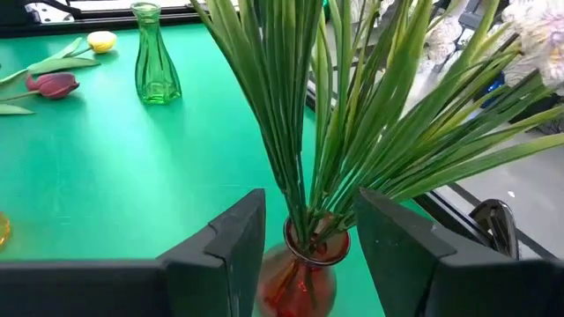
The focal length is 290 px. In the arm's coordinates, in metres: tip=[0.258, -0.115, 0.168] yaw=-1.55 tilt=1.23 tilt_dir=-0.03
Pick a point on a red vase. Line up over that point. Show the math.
Red vase: at (303, 277)
Where the gripper would land: below the image
Offset right in the image ≈ 0.021 m
Offset up in the image ≈ 0.030 m
Image right, in the arm's axes = (cos(yaw), sin(yaw)) = (cos(-1.55), sin(-1.55)) = (0.021, -1.000)
Image up, in the arm's axes = (-sin(yaw), cos(yaw)) = (1.000, 0.021)
Move = offset right × image right + offset up × image up = 0.021 × (0.021, -1.000) + 0.030 × (1.000, 0.021) = (0.030, -0.020) m
Goal = tip + move = (0.258, -0.115) + (0.030, -0.020) = (0.288, -0.135) m
Length of the move = √(0.030² + (-0.020)²) = 0.036 m
Already lined up (within 0.02 m)? 0.036 ≥ 0.02, so no
